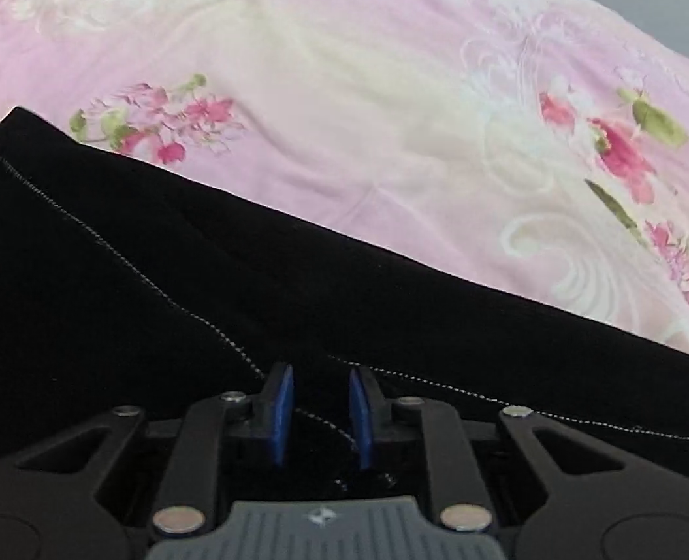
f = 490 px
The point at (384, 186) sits 27.3 centimeters from the camera.
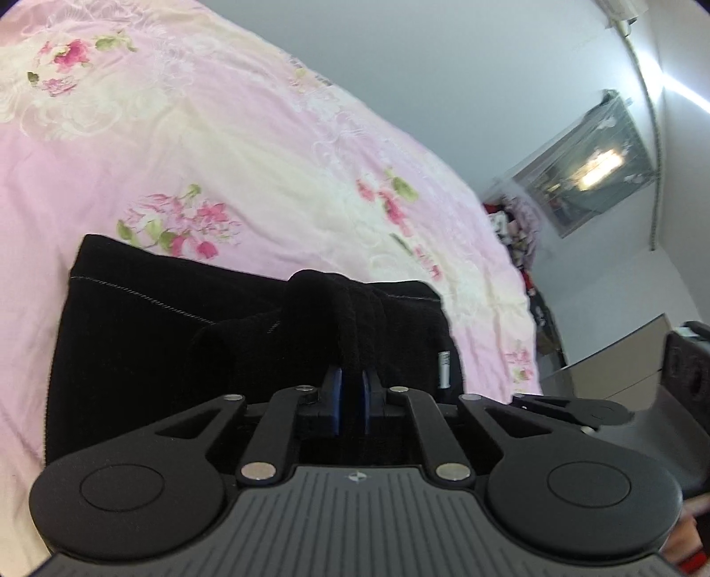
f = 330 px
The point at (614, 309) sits 232.5 centimeters from the camera.
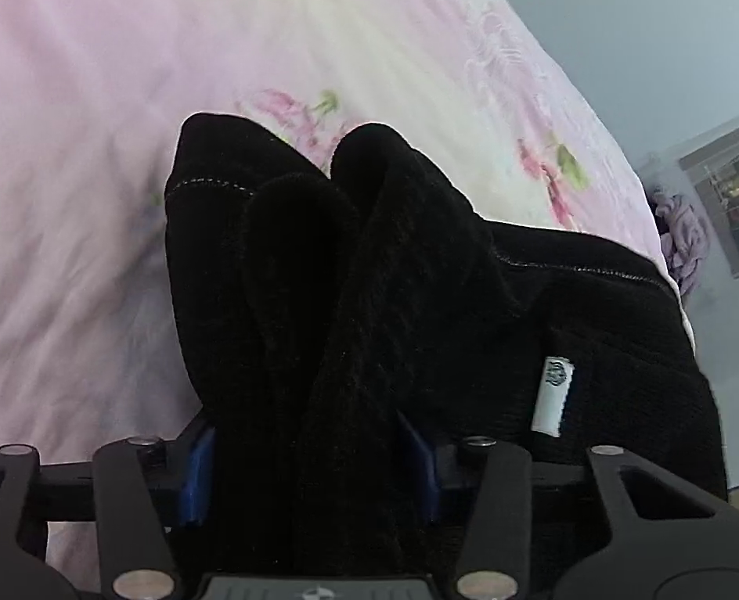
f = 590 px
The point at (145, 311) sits 20.3 centimeters from the camera.
